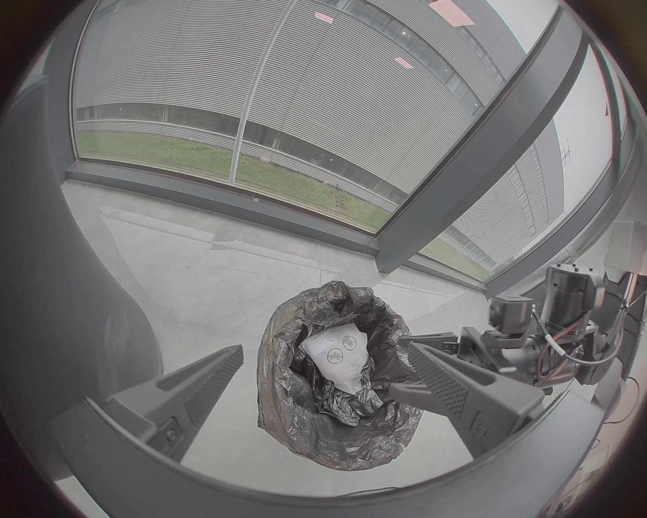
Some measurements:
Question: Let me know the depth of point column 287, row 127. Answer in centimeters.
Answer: 40.9 cm

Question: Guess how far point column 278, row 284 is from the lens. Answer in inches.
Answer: 18.8 in

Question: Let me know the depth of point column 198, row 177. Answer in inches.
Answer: 18.8 in

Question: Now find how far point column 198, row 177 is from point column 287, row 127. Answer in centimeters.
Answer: 34.1 cm

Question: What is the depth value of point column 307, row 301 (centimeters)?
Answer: 20.8 cm

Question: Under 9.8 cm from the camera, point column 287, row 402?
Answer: no

